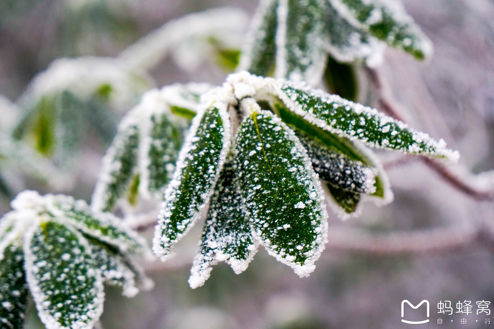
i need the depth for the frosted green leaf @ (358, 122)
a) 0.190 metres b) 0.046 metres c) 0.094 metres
a
